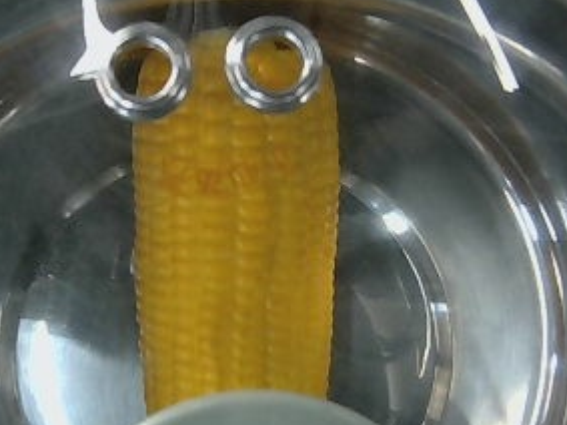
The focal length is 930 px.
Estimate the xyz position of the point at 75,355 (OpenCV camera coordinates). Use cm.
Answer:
(-6.2, 4.3, 27.3)

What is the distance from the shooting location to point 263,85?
20.7cm

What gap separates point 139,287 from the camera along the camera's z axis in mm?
230

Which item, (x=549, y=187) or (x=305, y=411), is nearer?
(x=305, y=411)

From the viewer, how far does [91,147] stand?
0.818 feet

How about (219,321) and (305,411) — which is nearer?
(305,411)

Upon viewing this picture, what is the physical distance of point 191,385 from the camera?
0.221 meters

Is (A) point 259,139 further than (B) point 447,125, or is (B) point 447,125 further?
(B) point 447,125

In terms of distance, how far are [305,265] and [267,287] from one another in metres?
0.011

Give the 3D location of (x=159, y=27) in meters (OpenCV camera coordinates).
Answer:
(-0.026, -0.039, 0.195)

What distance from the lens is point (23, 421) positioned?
266 mm

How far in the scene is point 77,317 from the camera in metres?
0.271

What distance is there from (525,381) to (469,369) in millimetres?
17

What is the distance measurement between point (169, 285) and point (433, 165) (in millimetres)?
82

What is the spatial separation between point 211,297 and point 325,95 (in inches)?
2.16

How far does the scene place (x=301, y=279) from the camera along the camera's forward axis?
221 mm

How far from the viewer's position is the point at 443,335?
27.9cm

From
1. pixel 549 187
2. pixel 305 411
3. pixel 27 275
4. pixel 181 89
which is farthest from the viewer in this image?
pixel 27 275

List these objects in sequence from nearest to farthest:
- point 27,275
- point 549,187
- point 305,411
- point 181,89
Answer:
point 305,411 < point 181,89 < point 549,187 < point 27,275

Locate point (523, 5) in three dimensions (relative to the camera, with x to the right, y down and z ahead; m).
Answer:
(0.045, -0.039, 0.181)

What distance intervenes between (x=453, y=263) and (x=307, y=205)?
2.74 inches

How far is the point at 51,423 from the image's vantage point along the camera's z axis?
272mm

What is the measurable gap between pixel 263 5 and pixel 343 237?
0.100m
